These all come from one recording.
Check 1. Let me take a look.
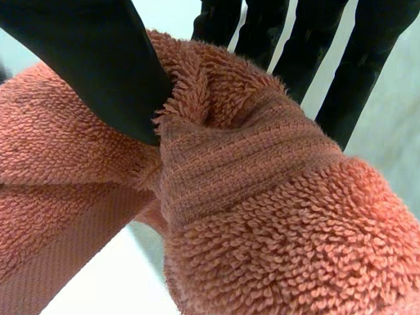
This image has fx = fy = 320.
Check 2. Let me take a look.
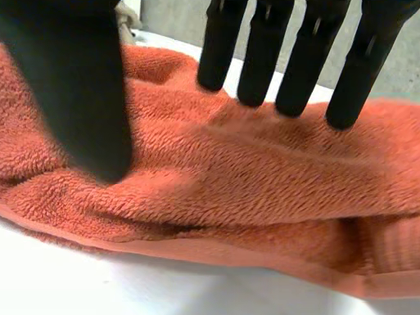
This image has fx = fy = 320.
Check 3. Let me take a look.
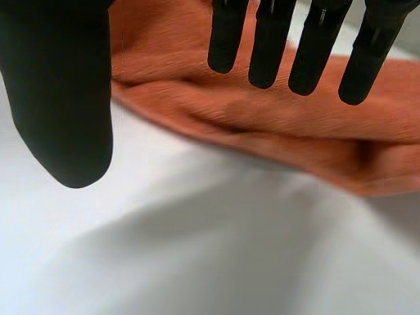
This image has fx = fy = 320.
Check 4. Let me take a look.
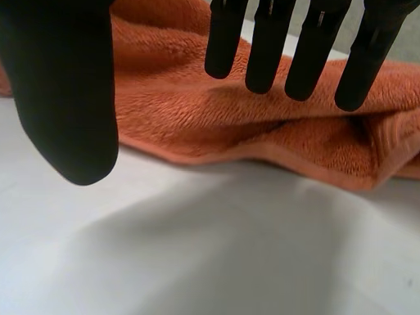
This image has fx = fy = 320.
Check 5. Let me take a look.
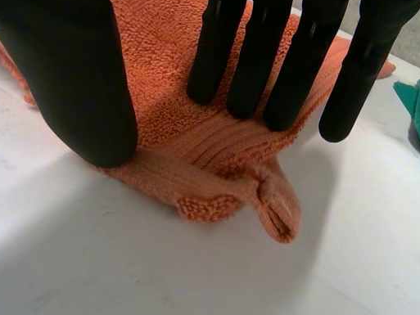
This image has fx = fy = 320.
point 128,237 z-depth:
10.2 centimeters
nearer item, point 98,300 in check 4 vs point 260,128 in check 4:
point 98,300 in check 4
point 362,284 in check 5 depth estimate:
11.1 centimeters
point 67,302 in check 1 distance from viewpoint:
54.8 centimeters
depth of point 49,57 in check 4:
6.4 centimeters
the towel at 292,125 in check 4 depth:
19.3 centimeters
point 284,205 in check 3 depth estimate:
18.9 centimeters
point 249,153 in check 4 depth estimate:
18.9 centimeters
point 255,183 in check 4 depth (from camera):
18.0 centimeters
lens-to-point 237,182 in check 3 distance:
19.6 centimeters
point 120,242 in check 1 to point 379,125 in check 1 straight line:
65.8 centimeters
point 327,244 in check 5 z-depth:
12.0 centimeters
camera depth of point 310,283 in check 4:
13.3 centimeters
